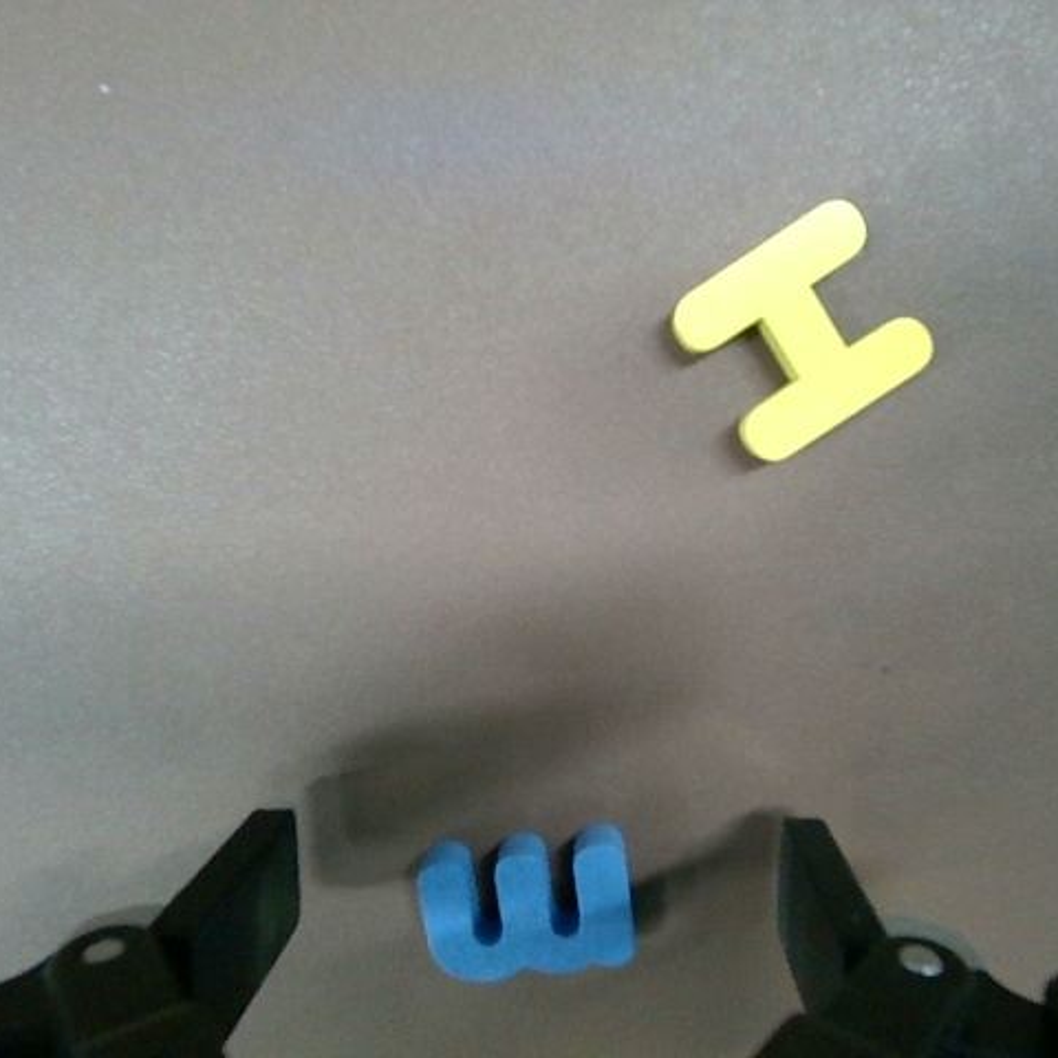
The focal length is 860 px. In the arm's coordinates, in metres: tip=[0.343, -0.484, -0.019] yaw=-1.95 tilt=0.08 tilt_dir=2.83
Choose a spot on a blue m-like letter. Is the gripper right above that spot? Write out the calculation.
Blue m-like letter: pixel (527, 904)
Spot straight below the gripper: (539, 861)
Error right in the image ≈ -0.002 m
Error up in the image ≈ 0.001 m
Image right, in the arm's axes = (cos(yaw), sin(yaw)) = (cos(-1.95), sin(-1.95)) = (-0.370, -0.929)
Image up, in the arm's axes = (-sin(yaw), cos(yaw)) = (0.929, -0.370)
Move = error right × image right + error up × image up = -0.002 × (-0.370, -0.929) + 0.001 × (0.929, -0.370) = (0.002, 0.001) m
New position = tip + move = (0.343, -0.484) + (0.002, 0.001) = (0.345, -0.483) m
Length of the move = √(0.002² + 0.001²) = 0.002 m
Lined up (within 0.02 m)? 0.002 < 0.02, so yes
